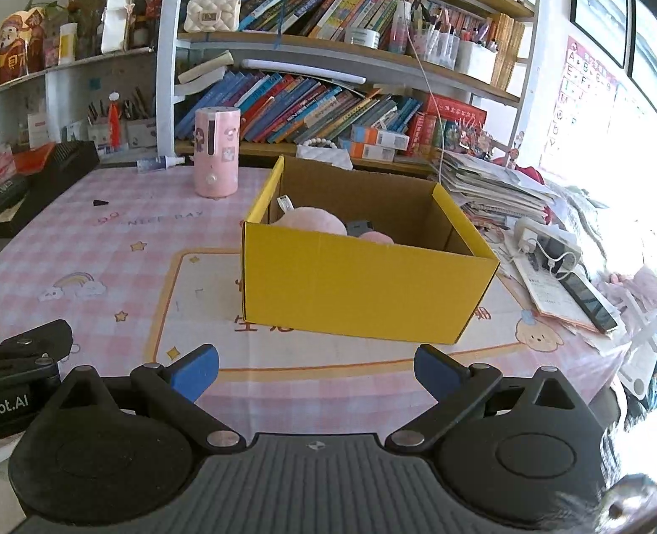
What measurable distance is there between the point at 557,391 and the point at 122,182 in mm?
745

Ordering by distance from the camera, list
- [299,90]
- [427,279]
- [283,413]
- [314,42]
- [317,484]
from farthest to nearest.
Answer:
[299,90] > [314,42] > [427,279] > [283,413] > [317,484]

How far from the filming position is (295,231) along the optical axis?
0.25 m

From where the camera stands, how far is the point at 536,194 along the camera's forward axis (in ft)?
1.97

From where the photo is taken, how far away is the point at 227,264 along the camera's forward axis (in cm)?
39.1

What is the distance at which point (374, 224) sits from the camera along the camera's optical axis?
0.48 metres

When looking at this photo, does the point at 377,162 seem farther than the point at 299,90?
Yes

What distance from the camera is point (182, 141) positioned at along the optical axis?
0.70 m

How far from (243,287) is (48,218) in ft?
1.58

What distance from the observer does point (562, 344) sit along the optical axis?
0.36 meters

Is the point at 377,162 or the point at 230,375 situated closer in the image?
the point at 230,375

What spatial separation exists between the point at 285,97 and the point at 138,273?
58.0 cm

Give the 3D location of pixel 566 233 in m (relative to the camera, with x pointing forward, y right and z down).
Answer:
(0.588, 0.571, -0.082)

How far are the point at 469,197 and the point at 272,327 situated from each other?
1.761ft

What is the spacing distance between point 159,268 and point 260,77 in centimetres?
56.5

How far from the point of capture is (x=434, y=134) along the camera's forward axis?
0.85 meters

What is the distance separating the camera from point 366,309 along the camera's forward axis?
0.30 meters

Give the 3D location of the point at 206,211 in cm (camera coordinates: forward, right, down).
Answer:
(50.3, -20.8, -9.6)

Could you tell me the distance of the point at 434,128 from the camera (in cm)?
84.1

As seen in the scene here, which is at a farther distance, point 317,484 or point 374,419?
point 374,419

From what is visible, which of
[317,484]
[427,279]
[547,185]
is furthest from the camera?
[547,185]

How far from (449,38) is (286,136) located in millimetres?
501

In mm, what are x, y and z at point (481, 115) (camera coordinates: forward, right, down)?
(802, 474, -466)
